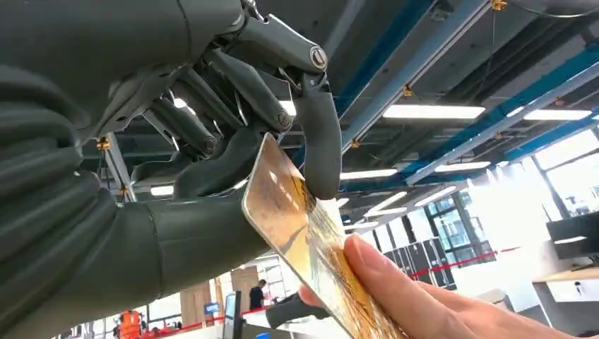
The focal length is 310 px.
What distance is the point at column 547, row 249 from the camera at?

about 2.076 m

